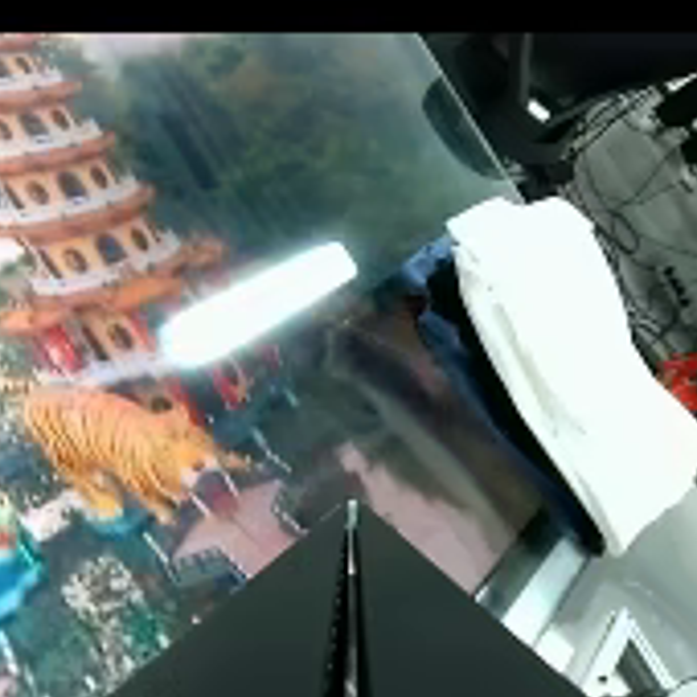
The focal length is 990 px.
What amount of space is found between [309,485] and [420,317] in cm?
27.0

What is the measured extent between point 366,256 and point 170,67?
0.25 m

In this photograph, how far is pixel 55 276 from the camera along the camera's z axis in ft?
2.20

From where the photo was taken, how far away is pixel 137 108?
0.81 metres

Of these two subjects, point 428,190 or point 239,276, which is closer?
point 239,276

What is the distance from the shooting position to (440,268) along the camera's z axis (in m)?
1.03

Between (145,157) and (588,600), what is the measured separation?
1.944ft

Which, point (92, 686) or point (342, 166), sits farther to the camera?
point (342, 166)

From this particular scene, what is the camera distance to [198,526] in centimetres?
66.0

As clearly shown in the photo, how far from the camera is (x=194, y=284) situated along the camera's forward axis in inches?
30.02

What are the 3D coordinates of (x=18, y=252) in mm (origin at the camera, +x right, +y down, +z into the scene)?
(-219, -64, 658)

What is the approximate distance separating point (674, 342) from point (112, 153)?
11.443 ft

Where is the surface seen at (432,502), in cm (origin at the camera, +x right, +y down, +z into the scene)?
(7.3, 13.5, 85.7)

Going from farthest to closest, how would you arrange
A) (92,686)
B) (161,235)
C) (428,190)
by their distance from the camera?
(428,190)
(161,235)
(92,686)

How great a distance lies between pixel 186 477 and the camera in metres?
0.67

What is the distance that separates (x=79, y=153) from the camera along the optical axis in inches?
29.25

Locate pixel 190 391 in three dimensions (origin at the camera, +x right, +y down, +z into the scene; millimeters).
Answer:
(-114, 31, 709)

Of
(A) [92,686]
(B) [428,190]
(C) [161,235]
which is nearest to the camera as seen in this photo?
(A) [92,686]

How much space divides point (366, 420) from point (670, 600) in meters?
0.47

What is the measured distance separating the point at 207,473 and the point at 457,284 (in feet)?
1.44

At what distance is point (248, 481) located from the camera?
27.96 inches

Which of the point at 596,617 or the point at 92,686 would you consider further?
the point at 596,617

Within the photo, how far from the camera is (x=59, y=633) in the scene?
0.55 metres
